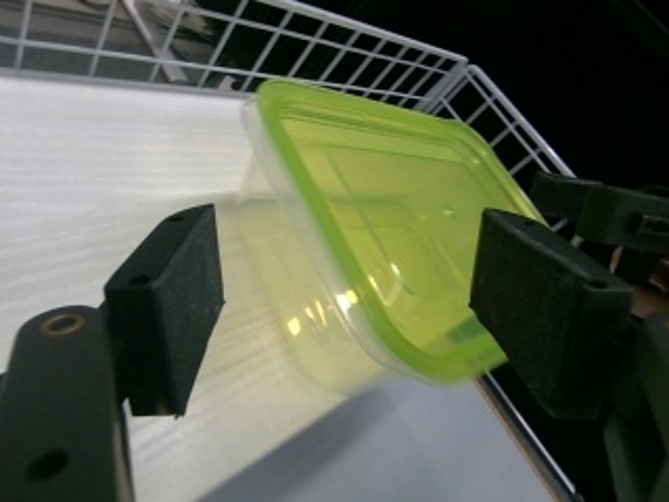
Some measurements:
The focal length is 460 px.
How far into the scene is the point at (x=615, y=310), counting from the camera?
I'd estimate 7.9cm.
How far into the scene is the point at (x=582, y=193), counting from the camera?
I'd estimate 25.3cm.
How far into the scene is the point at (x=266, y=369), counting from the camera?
I'd estimate 38.1cm.
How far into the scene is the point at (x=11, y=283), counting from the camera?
I'd estimate 29.3cm.
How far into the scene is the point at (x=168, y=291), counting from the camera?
I'd estimate 7.9cm.
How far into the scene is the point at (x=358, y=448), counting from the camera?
I'd estimate 39.6cm.
